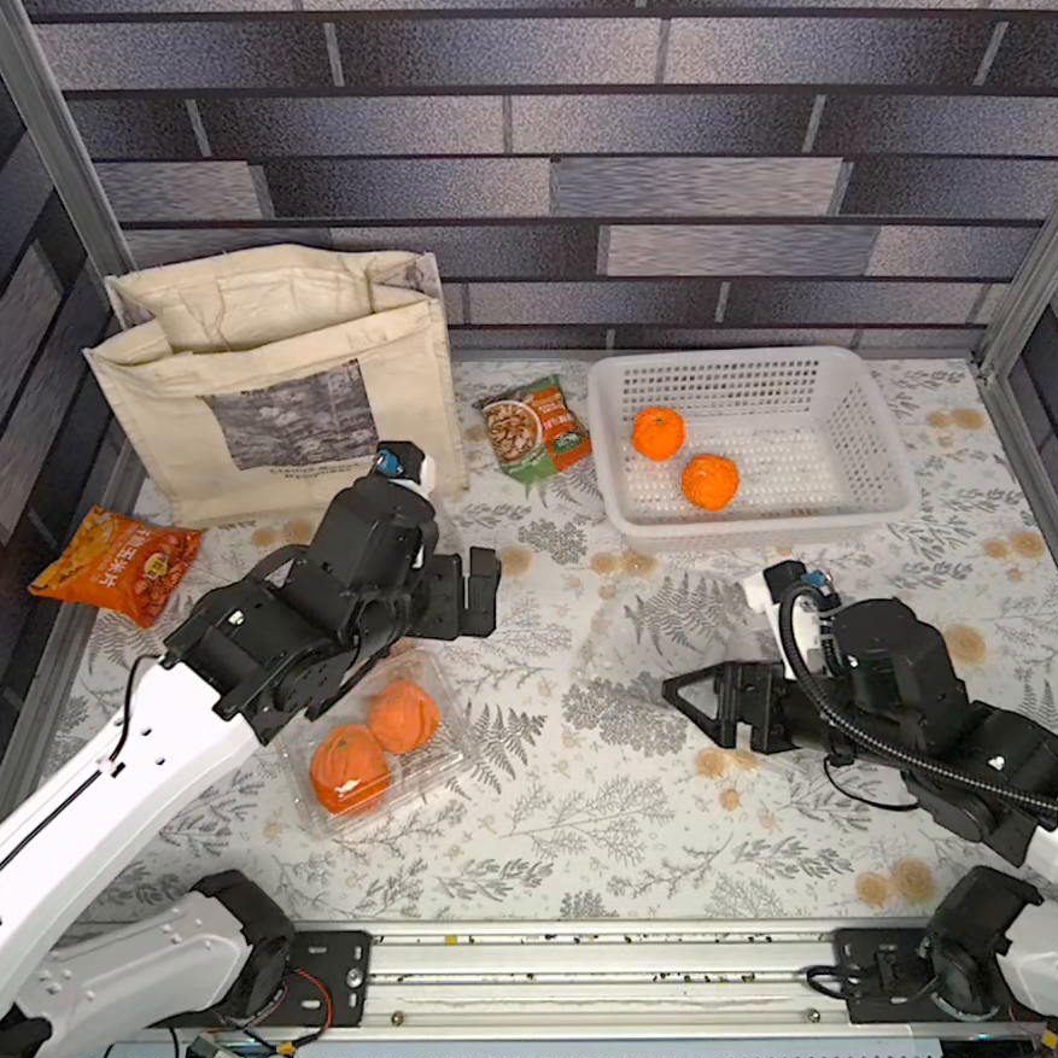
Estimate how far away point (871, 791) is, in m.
0.858
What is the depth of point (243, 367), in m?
0.858
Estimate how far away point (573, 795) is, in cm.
85.8
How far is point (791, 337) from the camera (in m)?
1.269
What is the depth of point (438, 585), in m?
0.653
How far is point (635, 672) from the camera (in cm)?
93.6
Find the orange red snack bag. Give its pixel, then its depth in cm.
(126, 566), 97.0 cm
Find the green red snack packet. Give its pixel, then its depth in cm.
(535, 434), 113.6 cm
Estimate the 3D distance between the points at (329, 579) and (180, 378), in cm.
42.0
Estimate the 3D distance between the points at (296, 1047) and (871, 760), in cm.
52.6
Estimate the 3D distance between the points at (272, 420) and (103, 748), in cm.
52.1
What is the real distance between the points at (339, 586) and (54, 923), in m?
0.214
